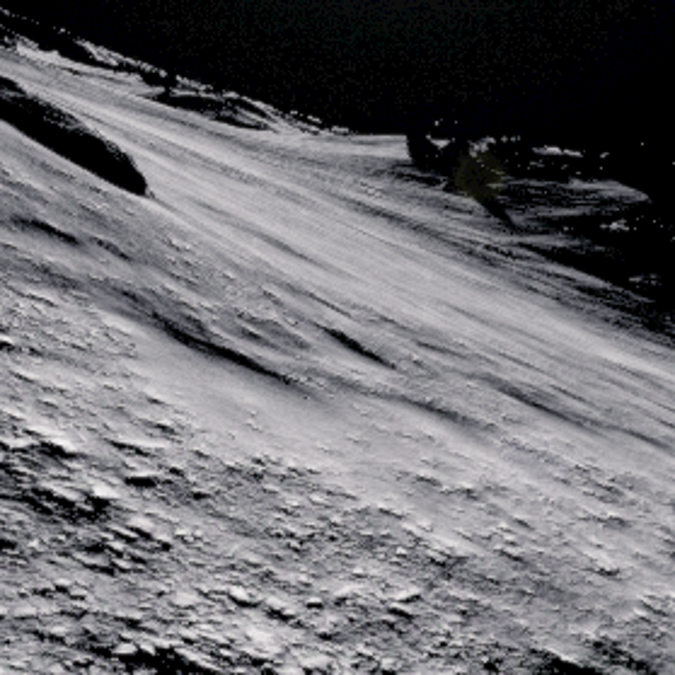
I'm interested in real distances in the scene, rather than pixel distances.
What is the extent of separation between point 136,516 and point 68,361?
121 centimetres

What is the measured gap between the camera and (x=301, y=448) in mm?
3702

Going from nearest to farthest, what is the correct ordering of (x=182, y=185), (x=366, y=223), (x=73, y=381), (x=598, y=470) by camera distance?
(x=73, y=381)
(x=598, y=470)
(x=182, y=185)
(x=366, y=223)

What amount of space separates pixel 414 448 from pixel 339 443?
2.10 ft

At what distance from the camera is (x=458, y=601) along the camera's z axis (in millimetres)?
2877

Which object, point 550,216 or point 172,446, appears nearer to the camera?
point 172,446

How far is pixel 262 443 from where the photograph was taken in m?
3.57

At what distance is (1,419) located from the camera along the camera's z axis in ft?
9.42

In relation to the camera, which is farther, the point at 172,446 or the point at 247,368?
the point at 247,368

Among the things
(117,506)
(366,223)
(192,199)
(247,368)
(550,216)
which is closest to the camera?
(117,506)

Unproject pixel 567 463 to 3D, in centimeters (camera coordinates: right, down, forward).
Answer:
(180, 98, 580)

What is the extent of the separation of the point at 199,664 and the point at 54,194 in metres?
4.65

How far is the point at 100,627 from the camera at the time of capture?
81.3 inches

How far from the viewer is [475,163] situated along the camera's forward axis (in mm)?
56344

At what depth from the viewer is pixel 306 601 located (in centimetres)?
250

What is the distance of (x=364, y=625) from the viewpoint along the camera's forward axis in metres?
2.49

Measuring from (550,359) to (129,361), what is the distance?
947 cm

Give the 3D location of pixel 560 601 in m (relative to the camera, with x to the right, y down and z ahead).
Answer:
(0.96, 1.12, 3.22)

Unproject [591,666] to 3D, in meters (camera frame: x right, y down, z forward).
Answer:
(0.95, 1.22, 2.79)

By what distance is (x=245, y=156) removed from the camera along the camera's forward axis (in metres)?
35.9

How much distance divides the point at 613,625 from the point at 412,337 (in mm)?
5410

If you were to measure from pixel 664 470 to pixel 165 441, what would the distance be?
18.4ft

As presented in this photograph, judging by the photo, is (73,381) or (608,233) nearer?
(73,381)
